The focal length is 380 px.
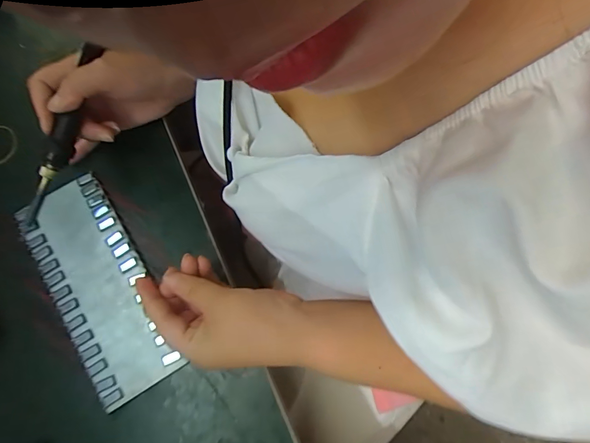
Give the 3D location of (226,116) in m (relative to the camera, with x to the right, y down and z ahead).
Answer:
(-0.046, -0.071, 0.253)

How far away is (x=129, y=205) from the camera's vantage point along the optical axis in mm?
340

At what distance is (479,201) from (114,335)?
0.999ft

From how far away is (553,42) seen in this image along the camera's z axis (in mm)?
123

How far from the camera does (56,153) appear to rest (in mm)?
292

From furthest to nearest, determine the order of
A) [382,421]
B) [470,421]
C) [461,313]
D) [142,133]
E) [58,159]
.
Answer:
[470,421], [382,421], [142,133], [58,159], [461,313]

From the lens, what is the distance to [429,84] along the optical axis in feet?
0.50

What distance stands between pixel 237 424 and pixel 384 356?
0.14m

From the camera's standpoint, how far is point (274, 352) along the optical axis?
0.789ft

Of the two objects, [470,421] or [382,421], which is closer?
[382,421]

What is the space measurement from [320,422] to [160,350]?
0.754ft

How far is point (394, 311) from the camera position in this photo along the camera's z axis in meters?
0.17

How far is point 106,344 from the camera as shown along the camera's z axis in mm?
315

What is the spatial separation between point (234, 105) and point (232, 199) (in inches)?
2.56

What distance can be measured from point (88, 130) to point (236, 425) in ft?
0.89

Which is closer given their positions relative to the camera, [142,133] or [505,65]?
[505,65]

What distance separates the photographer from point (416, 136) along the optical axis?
0.16m

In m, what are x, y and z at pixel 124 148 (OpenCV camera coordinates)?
(-0.157, -0.067, 0.348)

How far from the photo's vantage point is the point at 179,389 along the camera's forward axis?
31.5 centimetres

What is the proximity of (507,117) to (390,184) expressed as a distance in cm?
6.0

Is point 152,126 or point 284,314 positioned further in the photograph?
point 152,126

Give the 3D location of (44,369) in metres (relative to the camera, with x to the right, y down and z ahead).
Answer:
(-0.237, 0.140, 0.356)

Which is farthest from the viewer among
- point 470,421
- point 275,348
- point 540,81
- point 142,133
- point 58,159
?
point 470,421
